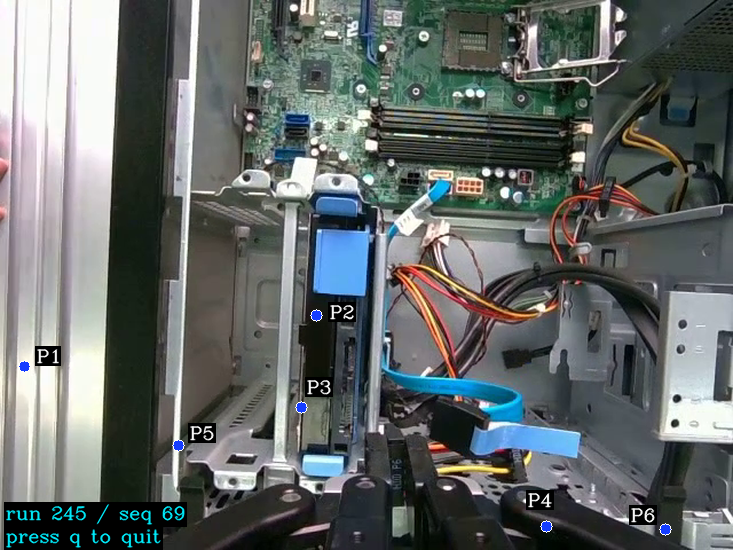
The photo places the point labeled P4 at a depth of 9.8cm.
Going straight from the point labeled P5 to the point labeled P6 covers 19.4cm.
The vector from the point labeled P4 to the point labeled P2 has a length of 11.5cm.
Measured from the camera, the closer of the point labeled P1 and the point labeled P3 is the point labeled P3.
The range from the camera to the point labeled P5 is 17.4cm.
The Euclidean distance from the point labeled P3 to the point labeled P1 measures 28.2cm.
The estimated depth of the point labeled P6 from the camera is 17.6cm.
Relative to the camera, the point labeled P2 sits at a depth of 18.7cm.
